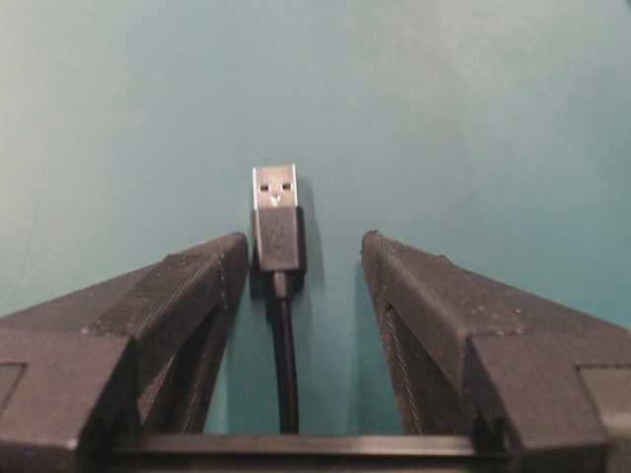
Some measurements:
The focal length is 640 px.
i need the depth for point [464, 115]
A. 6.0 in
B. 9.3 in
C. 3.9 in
A
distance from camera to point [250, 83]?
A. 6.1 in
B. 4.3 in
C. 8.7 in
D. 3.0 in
A
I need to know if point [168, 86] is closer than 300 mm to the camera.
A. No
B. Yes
B
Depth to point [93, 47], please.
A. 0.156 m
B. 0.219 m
A
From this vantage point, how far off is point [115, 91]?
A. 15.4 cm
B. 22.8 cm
A
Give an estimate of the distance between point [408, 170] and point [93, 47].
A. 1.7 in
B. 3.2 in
B
